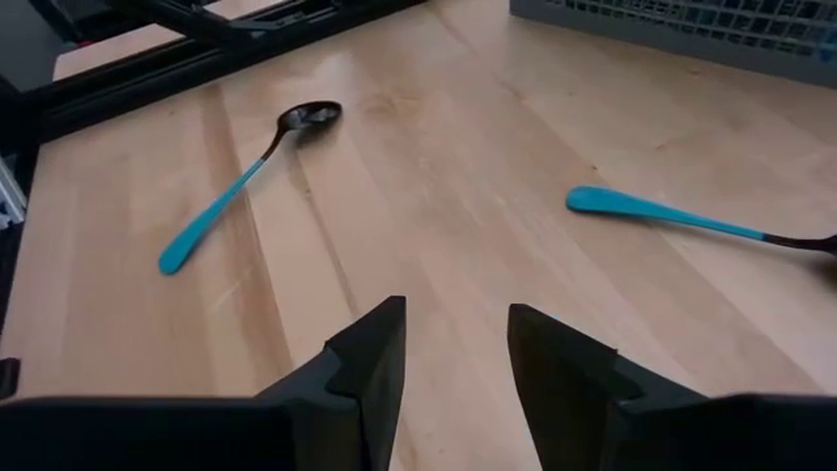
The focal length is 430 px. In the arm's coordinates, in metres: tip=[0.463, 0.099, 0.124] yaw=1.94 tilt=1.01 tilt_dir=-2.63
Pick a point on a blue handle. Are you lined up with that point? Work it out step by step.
Blue handle: pixel (654, 211)
Where the gripper would land, going straight down: (498, 426)
Offset right in the picture ≈ 0.108 m
Offset up in the picture ≈ 0.119 m
Picture right, in the arm's axes = (cos(yaw), sin(yaw)) = (cos(1.94), sin(1.94)) = (-0.361, 0.933)
Picture up, in the arm's axes = (-sin(yaw), cos(yaw)) = (-0.933, -0.361)
Move = offset right * picture right + offset up * picture up = 0.108 * (-0.361, 0.933) + 0.119 * (-0.933, -0.361) = (-0.150, 0.058) m
New position = tip + move = (0.463, 0.099) + (-0.150, 0.058) = (0.313, 0.157) m
Length of the move = sqrt((-0.150)^2 + 0.058^2) = 0.161 m
Lined up (within 0.02 m)? 0.161 >= 0.02, so no
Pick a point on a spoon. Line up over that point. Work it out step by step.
Spoon: pixel (242, 185)
Where the gripper would land, going straight down: (498, 426)
Offset right in the picture ≈ -0.186 m
Offset up in the picture ≈ 0.185 m
Picture right, in the arm's axes = (cos(yaw), sin(yaw)) = (cos(1.94), sin(1.94)) = (-0.361, 0.933)
Picture up, in the arm's axes = (-sin(yaw), cos(yaw)) = (-0.933, -0.361)
Move = offset right * picture right + offset up * picture up = -0.186 * (-0.361, 0.933) + 0.185 * (-0.933, -0.361) = (-0.105, -0.240) m
New position = tip + move = (0.463, 0.099) + (-0.105, -0.240) = (0.358, -0.141) m
Length of the move = sqrt((-0.105)^2 + (-0.240)^2) = 0.262 m
Lined up to begin with (within 0.02 m)? 0.262 >= 0.02, so no
